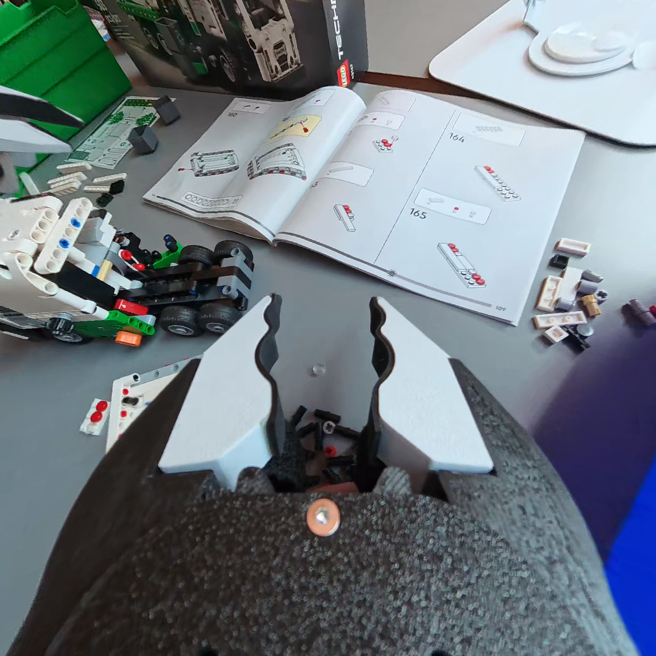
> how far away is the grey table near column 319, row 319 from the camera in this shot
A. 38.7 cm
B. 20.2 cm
B. 20.2 cm
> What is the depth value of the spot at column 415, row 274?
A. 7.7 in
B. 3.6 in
A. 7.7 in
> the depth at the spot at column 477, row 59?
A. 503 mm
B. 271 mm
B. 271 mm
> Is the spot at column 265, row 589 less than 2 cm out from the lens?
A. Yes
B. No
B. No
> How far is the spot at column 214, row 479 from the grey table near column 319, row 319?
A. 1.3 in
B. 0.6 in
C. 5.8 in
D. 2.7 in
C. 5.8 in
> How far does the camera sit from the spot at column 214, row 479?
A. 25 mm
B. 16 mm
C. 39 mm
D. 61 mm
D. 61 mm
